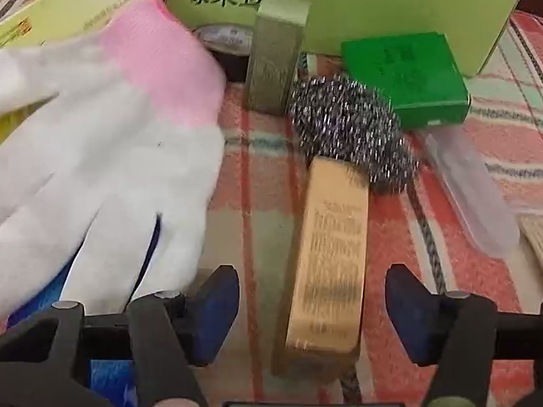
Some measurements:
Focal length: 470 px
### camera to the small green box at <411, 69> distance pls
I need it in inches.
9.9 inches, roughly.

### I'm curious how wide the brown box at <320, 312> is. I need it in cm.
Looks like 2.3 centimetres.

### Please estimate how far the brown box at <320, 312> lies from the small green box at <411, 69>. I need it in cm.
Approximately 15.7 centimetres.

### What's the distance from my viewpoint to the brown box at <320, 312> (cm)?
Estimated at 14.0 centimetres.

